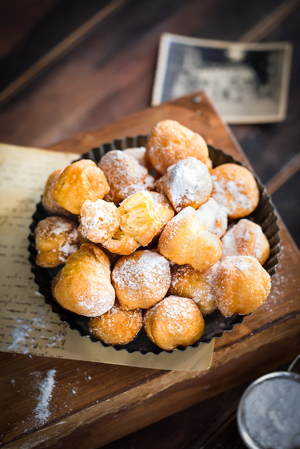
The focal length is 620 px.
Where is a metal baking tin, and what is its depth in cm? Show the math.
Pixel: (211, 319)
Endpoints: (39, 287), (277, 225)
Span in the image = √((277 - 39)² + (287 - 225)²) = 246 px
Physical span ≈ 18.1 cm
Depth = focal length · physical span / span in the image = 620 · 18.1 / 246 = 45.6 cm
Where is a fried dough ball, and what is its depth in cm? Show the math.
Pixel: (86, 282)
Endpoints: (83, 314), (89, 243)
Span in the image = √((89 - 83)² + (314 - 243)²) = 71 px
Physical span ≈ 4.8 cm
Depth = focal length · physical span / span in the image = 620 · 4.8 / 71 = 41.9 cm
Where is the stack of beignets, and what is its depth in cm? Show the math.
Pixel: (155, 238)
Endpoints: (35, 235), (268, 245)
Span in the image = √((268 - 35)² + (245 - 235)²) = 233 px
Physical span ≈ 16.1 cm
Depth = focal length · physical span / span in the image = 620 · 16.1 / 233 = 42.8 cm
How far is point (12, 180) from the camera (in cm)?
54.8
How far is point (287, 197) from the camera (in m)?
0.664
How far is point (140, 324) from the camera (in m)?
0.433
